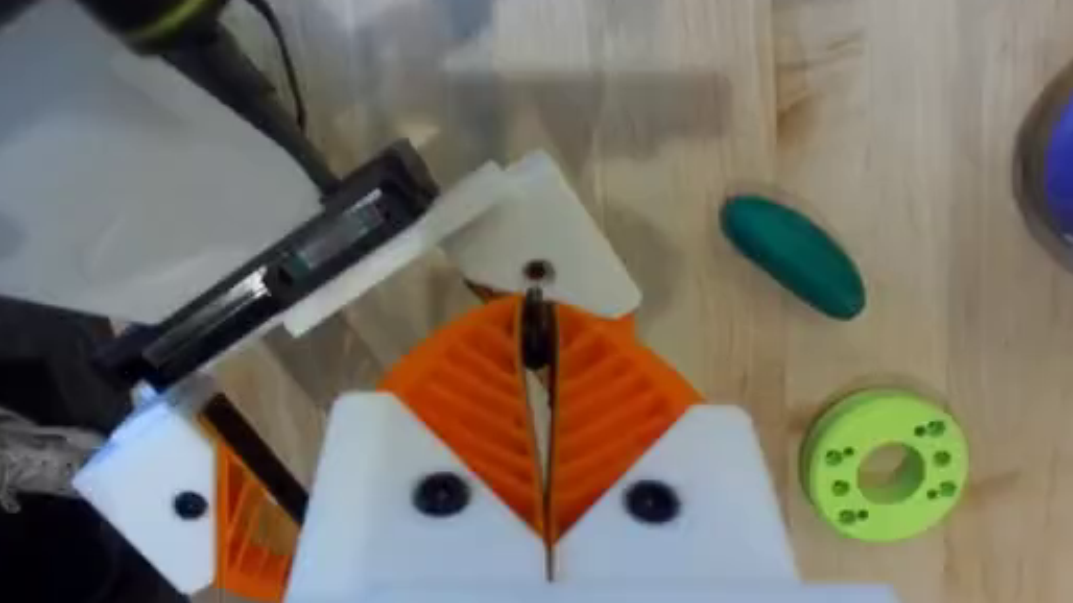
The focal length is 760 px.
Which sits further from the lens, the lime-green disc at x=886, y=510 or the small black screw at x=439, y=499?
Probably the lime-green disc.
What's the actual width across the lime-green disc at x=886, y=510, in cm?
9.2 cm wide.
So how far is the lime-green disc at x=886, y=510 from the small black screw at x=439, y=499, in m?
About 0.368 m apart.
